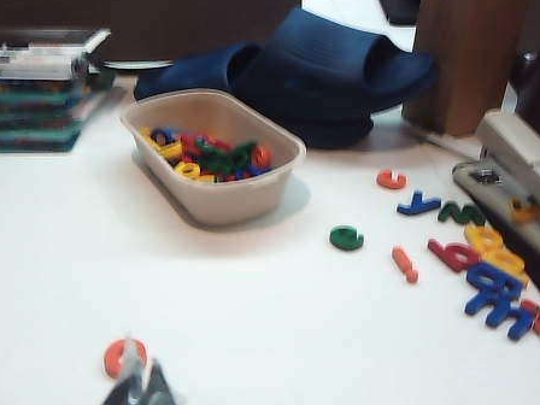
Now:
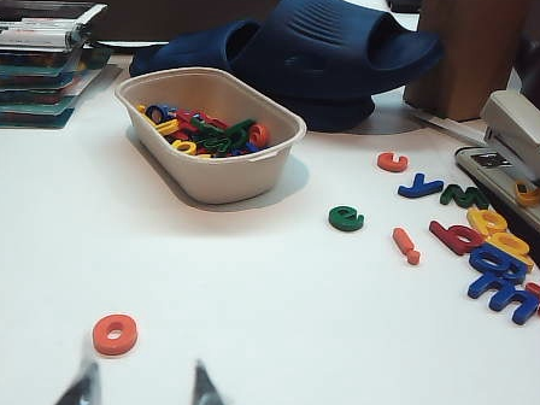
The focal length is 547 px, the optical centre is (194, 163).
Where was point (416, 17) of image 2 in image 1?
[413, 32]
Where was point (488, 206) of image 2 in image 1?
[485, 223]
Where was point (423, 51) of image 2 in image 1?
[419, 71]
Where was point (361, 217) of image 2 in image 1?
[361, 236]
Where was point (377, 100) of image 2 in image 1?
[376, 118]
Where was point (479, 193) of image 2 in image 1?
[475, 210]
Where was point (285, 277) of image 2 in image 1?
[288, 298]
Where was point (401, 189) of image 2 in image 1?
[400, 208]
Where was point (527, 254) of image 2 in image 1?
[522, 271]
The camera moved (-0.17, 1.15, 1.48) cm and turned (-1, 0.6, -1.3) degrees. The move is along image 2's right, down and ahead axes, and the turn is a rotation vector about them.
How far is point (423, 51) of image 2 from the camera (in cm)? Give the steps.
In image 1: (419, 71)
Lens distortion: small
Without the rotation = (419, 71) rotated by (1, -0.6, 1.3) degrees = (415, 67)
Shift in y = 67 − 51 = 16 px
Pixels from centre = 67 − 163 = -96 px
Depth = (focal length × move down − pixels from centre × move ahead) ÷ shift = (547 × 1.15 − (-96) × 1.48) ÷ 16 = (629.05 − (-142.08)) ÷ 16 = 771.13 ÷ 16 = 48.2 cm
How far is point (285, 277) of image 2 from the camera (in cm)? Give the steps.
In image 1: (288, 298)
Lens distortion: small
Without the rotation = (288, 298) rotated by (1, -0.6, 1.3) degrees = (279, 290)
Shift in y = 290 − 277 = 13 px
Pixels from centre = 290 − 163 = 127 px
Depth = (focal length × move down − pixels from centre × move ahead) ÷ shift = (547 × 1.15 − 127 × 1.48) ÷ 13 = (629.05 − 187.96) ÷ 13 = 441.09 ÷ 13 = 33.9 cm
